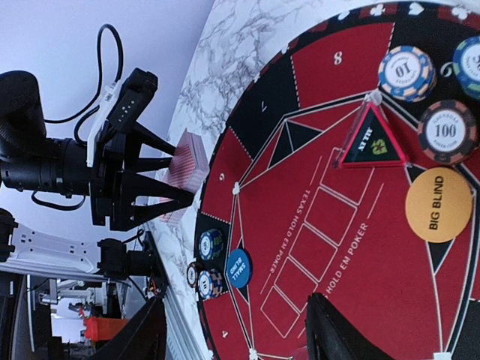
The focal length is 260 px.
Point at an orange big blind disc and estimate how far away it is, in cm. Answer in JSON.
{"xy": [439, 205], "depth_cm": 12.9}
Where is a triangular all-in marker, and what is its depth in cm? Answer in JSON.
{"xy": [371, 143], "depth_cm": 17.9}
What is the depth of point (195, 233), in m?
0.416
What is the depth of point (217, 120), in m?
0.419
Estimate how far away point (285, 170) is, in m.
0.264
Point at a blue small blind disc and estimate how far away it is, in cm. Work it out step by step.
Pixel: (238, 267)
Edges: (239, 248), (239, 289)
Size in pixels = 289 − 248 = 41 px
True size ≈ 4.9 cm
Depth = focal length × true size / size in pixels = 260 × 4.9 / 41 = 31.1 cm
